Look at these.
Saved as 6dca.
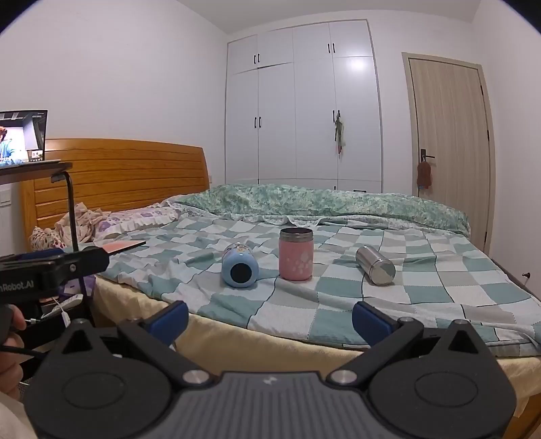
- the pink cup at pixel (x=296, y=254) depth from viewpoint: 21.6 in
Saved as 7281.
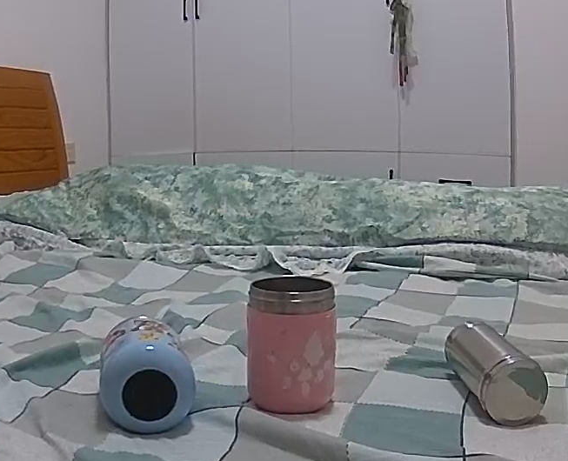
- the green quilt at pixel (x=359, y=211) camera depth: 52.0 in
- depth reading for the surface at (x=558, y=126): 85.4 in
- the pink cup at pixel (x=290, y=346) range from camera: 21.4 in
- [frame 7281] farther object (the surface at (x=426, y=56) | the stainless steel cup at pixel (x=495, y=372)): the surface at (x=426, y=56)
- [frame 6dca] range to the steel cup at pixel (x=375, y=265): 20.7 in
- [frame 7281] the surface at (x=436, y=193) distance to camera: 51.6 in
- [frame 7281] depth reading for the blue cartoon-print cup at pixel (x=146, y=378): 19.4 in
